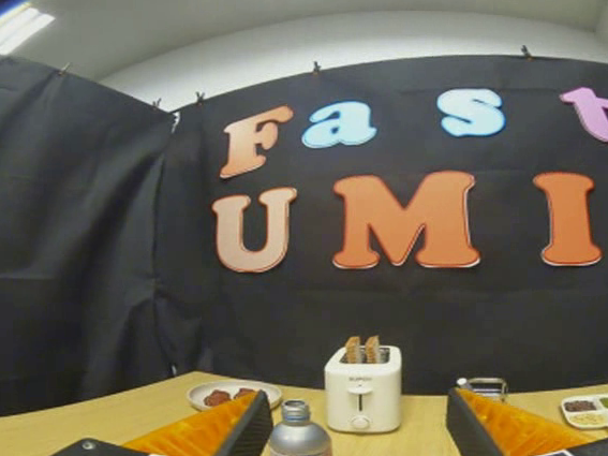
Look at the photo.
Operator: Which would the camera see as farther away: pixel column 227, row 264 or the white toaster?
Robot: Pixel column 227, row 264.
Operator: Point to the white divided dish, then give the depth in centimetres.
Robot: column 604, row 409, 36.1 centimeters
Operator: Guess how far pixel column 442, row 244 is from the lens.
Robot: About 80.8 centimeters.
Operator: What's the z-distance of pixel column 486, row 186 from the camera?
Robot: About 78.8 centimeters.
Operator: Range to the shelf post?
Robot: There isn't a shelf post in this view.
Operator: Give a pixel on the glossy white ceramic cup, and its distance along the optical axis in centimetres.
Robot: I can't answer that: there isn't a glossy white ceramic cup in the photo.
